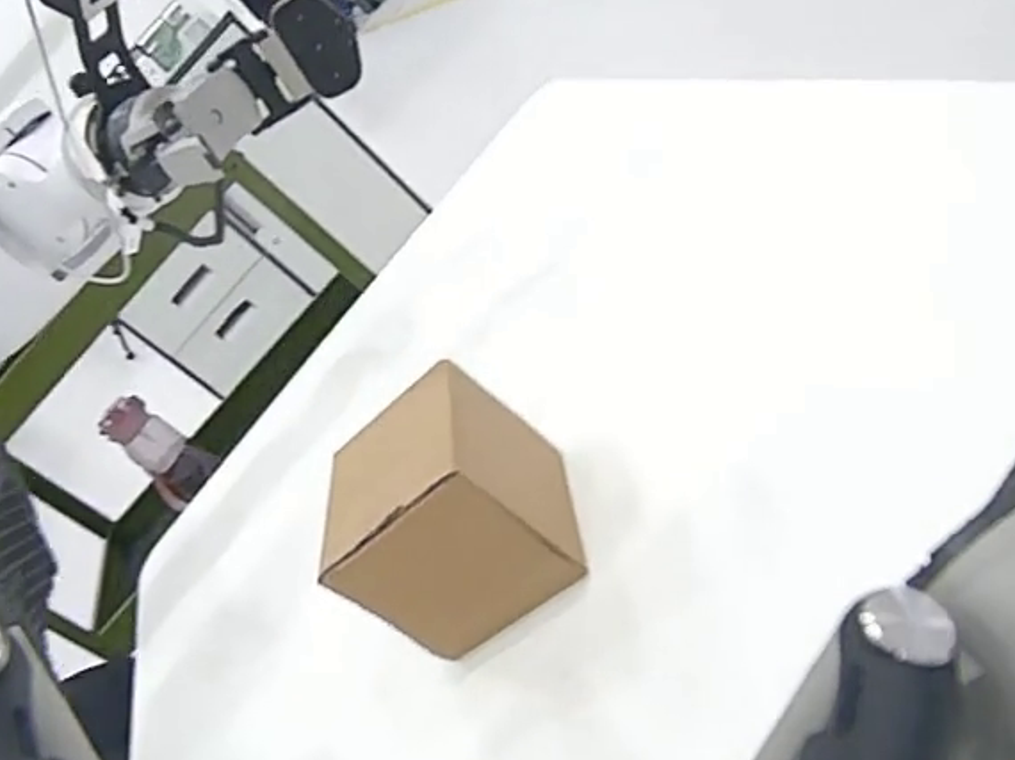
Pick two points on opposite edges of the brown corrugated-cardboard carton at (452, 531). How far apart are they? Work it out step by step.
Physical span ~ 11.3 cm
Edges: (363, 429), (526, 615)
Span in pixels = sqrt((526 - 363)**2 + (615 - 429)**2) = 247 px
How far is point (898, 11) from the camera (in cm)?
159.9
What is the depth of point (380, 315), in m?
0.712
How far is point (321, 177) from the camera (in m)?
1.717
